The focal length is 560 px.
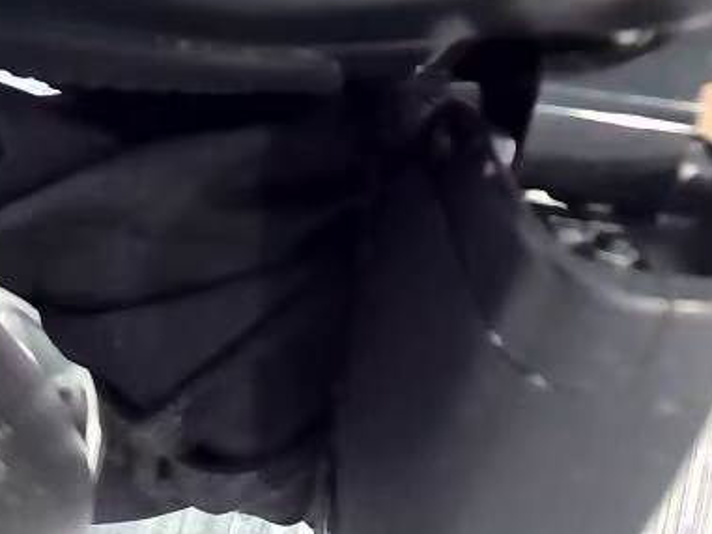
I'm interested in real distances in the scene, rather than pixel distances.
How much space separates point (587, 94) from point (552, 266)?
0.060 ft

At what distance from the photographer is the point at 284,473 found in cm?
10.0

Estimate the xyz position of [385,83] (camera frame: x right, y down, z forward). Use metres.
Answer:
(0.004, -0.022, 0.067)

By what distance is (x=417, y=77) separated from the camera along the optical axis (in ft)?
0.211

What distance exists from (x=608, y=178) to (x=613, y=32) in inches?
0.53

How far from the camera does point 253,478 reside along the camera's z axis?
3.94 inches

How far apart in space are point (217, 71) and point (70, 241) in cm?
4.0

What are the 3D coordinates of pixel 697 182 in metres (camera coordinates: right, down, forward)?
(0.030, -0.008, 0.053)

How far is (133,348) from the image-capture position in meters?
0.087

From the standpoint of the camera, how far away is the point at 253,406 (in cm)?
9.3

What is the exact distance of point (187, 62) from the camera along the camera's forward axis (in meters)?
0.058

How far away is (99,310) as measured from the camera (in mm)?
86

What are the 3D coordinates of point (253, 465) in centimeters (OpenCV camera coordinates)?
(-1.8, 3.5, 9.8)

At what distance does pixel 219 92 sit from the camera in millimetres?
68

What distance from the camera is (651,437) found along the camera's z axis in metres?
0.051

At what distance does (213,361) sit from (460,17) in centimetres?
6.2

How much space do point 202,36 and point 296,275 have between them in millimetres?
40

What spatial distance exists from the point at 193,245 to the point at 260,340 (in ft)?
0.060
